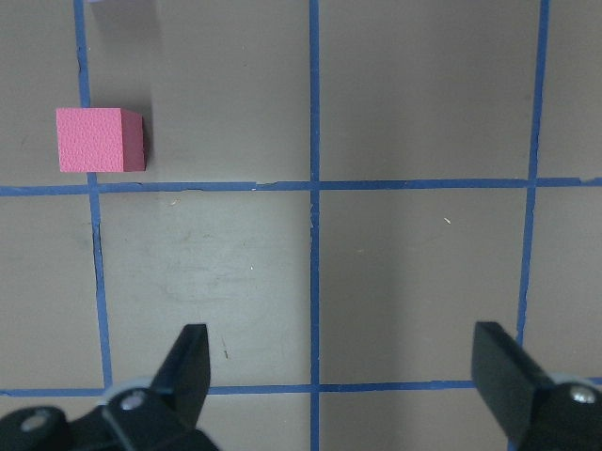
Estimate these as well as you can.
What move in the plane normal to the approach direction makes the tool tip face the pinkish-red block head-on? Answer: Adjust 21 cm left and 6 cm up.
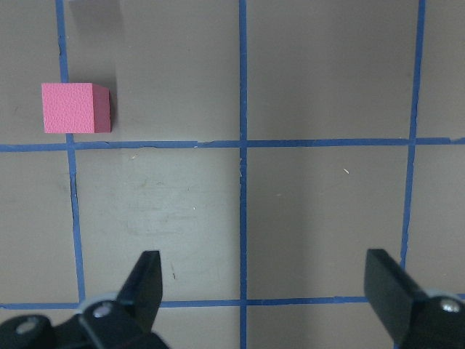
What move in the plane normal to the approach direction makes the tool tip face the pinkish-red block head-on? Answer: Adjust 21 cm left and 6 cm up.
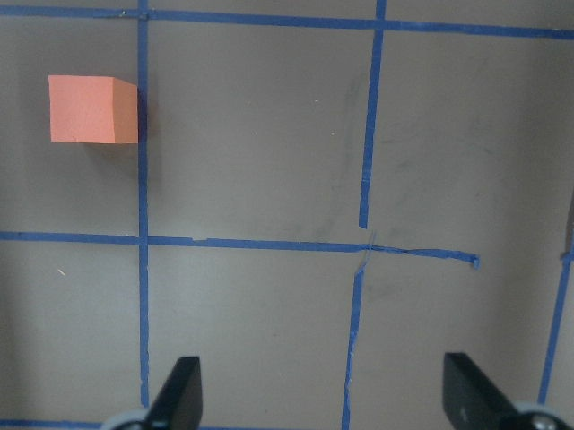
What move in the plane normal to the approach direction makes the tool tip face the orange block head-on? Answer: Adjust 19 cm left and 13 cm up.
